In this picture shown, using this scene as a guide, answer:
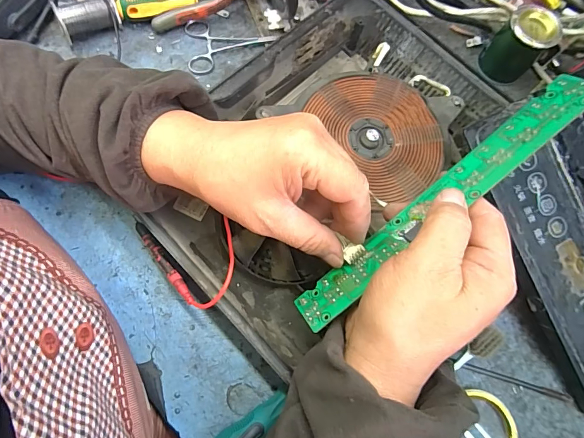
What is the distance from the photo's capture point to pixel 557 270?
34.6 centimetres

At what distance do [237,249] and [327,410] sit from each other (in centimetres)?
16.0

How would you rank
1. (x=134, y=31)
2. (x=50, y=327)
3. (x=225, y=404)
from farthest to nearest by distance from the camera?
(x=134, y=31) → (x=225, y=404) → (x=50, y=327)

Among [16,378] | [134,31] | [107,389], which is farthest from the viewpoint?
[134,31]

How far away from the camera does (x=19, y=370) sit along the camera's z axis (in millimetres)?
166

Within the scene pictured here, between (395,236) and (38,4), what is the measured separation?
0.45 metres

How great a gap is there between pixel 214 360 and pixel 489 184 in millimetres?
256

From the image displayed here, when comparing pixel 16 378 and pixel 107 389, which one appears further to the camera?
pixel 107 389

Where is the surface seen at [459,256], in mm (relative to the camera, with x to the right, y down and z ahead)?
(94, 22, 224)

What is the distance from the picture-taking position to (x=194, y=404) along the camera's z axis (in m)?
0.32

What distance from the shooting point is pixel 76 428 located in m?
0.18

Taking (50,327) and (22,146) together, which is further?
(22,146)

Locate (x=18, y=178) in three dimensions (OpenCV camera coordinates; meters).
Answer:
(-0.271, -0.040, 0.349)

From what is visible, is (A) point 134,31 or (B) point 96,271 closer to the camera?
(B) point 96,271

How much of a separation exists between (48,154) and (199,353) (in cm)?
20.8

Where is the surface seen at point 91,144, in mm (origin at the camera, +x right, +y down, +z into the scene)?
(-140, -52, 251)

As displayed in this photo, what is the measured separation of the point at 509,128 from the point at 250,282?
22.9cm

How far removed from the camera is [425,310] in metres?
0.22

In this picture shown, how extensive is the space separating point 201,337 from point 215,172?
16.9 cm

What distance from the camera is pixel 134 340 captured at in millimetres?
323

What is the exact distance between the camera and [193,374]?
0.32 m

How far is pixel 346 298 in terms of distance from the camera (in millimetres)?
263

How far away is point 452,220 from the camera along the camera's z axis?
0.23m
